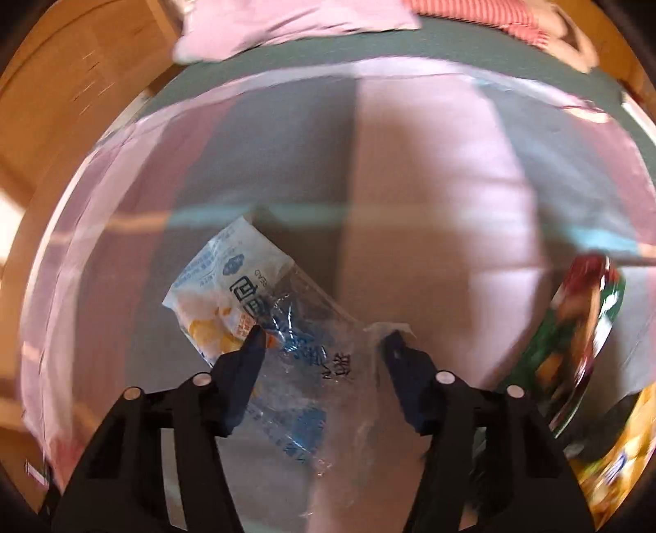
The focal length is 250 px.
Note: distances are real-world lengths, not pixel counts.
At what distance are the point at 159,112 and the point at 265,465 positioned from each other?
499 mm

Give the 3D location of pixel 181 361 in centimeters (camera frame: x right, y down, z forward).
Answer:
(-8.9, 5.9, 13.2)

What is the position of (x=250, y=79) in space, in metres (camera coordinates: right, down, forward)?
(-0.103, -0.258, 0.267)

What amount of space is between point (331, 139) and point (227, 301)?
5.53 inches

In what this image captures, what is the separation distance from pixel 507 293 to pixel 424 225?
2.44 inches

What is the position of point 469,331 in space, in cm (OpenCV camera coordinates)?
(7.3, 3.3, 10.9)

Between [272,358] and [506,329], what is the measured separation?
0.402ft

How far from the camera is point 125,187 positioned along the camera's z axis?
0.23 m

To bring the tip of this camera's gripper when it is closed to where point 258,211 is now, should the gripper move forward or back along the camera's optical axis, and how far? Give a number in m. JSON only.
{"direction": "forward", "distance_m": 0.034}

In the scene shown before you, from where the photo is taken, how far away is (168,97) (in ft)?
1.12

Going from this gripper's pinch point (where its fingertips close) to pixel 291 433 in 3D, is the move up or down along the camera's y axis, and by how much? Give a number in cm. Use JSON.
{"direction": "down", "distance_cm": 4.8}

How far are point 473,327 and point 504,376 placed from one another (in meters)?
0.03

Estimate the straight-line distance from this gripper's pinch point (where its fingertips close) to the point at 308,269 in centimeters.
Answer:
3.8

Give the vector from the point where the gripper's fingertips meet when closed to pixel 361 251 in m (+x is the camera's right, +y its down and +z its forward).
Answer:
(0.019, -0.045, 0.009)

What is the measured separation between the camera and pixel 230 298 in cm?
12.2

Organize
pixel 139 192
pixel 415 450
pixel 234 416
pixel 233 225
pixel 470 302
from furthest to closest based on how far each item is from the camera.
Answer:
pixel 139 192, pixel 233 225, pixel 470 302, pixel 415 450, pixel 234 416

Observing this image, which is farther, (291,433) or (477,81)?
(477,81)

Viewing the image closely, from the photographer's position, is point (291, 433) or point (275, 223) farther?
point (275, 223)

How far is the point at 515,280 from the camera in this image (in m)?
0.11

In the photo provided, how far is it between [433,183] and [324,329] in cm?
11.2

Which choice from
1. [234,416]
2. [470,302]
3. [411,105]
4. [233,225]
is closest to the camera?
[234,416]

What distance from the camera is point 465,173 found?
144 mm

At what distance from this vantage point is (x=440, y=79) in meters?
0.20

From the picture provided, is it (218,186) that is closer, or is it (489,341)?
(489,341)

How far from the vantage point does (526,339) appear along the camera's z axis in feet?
0.33

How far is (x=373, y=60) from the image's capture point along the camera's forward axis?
0.763 feet

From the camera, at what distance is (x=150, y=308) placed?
151 millimetres
